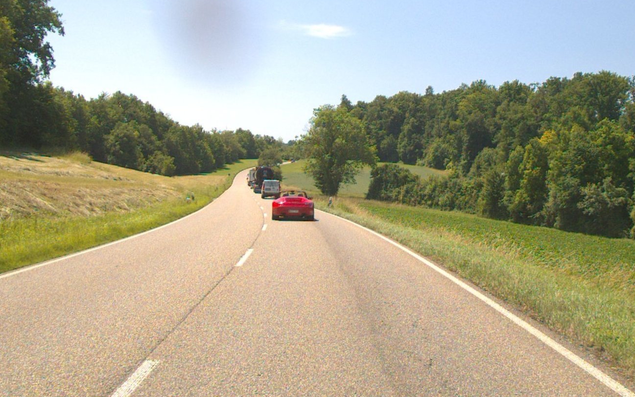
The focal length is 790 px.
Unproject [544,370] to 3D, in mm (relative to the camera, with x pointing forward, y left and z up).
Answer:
(6609, -1912, -1382)

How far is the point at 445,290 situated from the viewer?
11.7 metres

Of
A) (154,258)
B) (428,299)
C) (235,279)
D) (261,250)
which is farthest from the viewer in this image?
(261,250)

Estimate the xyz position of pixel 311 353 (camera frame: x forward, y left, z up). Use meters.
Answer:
(7.21, 0.05, -1.34)

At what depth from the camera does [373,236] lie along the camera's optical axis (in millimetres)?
24528

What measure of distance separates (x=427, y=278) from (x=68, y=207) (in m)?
20.1

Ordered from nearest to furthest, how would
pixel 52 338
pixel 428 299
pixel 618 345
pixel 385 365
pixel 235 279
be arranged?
pixel 385 365 < pixel 618 345 < pixel 52 338 < pixel 428 299 < pixel 235 279

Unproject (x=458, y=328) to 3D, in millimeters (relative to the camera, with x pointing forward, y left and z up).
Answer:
(8601, -1545, -1356)

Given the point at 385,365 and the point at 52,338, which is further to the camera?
the point at 52,338

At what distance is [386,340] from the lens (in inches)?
311

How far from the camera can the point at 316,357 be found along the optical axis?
7.13 m

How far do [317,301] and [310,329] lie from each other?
200 cm

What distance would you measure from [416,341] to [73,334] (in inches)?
136

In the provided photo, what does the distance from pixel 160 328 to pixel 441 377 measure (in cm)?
337

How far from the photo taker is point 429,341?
794 cm

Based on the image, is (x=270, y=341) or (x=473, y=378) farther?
(x=270, y=341)

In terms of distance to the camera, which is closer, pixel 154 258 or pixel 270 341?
pixel 270 341

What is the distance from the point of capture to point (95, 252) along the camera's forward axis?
1844cm

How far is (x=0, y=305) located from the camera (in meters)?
10.1

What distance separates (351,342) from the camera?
7.78 m

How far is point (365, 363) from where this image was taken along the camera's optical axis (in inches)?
269

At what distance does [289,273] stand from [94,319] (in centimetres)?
505

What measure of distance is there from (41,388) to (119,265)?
9.39m
